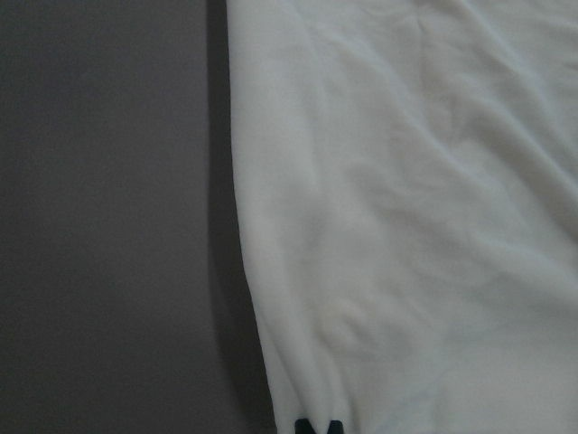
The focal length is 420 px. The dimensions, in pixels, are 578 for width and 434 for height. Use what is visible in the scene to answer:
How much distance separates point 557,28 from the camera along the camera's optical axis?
198 millimetres

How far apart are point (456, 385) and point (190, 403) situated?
10.5 centimetres

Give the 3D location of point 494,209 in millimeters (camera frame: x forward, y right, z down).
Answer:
(182, 89, -4)

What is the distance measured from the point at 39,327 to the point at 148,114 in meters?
0.090

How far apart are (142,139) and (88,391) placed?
97 mm

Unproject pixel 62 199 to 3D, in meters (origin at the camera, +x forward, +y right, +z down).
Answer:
(0.159, -0.086, -0.008)

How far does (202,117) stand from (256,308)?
0.080 m

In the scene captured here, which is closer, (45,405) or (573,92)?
(45,405)

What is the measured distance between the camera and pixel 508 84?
0.188 meters

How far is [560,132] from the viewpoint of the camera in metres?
0.189

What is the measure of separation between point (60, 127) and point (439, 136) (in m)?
0.155

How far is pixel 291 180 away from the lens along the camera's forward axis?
16.8 centimetres

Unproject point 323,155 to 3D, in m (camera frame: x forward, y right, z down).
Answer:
(0.175, 0.014, -0.027)

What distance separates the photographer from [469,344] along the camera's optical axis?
0.173 m

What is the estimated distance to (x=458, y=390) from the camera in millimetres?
168

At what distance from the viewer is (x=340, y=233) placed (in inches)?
6.69

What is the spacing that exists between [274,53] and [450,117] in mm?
82

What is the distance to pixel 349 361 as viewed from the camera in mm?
157

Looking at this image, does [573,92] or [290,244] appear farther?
[573,92]

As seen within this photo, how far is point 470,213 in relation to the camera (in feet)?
0.587

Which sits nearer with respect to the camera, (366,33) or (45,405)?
(45,405)
